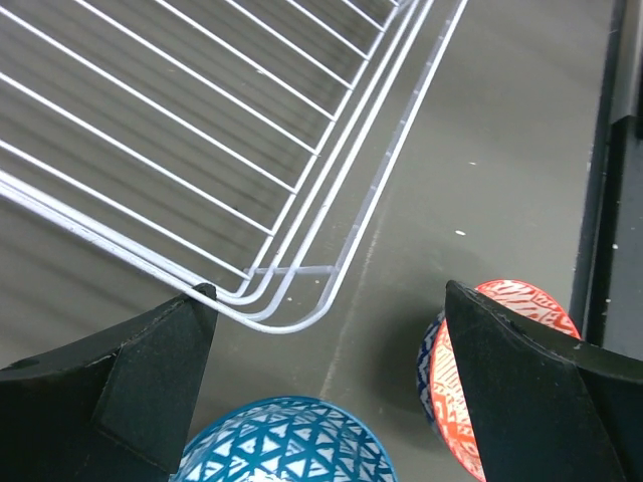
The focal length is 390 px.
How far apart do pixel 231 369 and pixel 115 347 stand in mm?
150

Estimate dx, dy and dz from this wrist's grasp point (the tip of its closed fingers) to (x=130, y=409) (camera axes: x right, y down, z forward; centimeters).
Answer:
(-4.5, 1.8, -6.3)

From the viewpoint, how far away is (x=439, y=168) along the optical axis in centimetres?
30.6

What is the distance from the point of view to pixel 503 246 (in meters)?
0.313

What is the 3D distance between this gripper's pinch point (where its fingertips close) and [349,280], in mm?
113

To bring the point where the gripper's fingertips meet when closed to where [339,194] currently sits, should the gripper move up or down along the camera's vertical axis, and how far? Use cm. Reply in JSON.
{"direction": "up", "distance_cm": 5.2}

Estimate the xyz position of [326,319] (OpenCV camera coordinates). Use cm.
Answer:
(0.0, 5.0, 25.1)

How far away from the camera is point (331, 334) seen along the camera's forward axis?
9.83 inches

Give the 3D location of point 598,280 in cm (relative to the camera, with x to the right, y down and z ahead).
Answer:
(24.3, 3.5, 34.7)

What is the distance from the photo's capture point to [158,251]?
224mm

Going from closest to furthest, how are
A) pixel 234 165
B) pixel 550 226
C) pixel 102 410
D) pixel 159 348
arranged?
pixel 102 410 < pixel 159 348 < pixel 234 165 < pixel 550 226

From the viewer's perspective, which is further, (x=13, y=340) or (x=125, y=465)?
(x=13, y=340)

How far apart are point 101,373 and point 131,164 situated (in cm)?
18.1

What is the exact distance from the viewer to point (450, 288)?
143 millimetres

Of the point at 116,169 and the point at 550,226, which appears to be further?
the point at 550,226

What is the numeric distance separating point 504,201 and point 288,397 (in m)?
0.243

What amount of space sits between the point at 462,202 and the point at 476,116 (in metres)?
0.081

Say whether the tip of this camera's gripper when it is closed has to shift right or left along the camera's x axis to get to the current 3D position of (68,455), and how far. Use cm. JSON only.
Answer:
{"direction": "left", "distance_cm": 4.7}

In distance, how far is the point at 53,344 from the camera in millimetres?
198

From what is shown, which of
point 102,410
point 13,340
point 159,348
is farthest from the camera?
point 13,340

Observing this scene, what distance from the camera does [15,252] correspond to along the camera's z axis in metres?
0.200

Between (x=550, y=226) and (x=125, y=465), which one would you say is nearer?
(x=125, y=465)

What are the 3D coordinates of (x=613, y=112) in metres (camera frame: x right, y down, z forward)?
(0.297, -0.133, 0.402)

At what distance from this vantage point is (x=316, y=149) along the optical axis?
0.270 m

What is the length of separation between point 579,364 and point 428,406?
6.17 inches

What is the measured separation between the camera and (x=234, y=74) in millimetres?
260

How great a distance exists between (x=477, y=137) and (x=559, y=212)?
0.333 feet
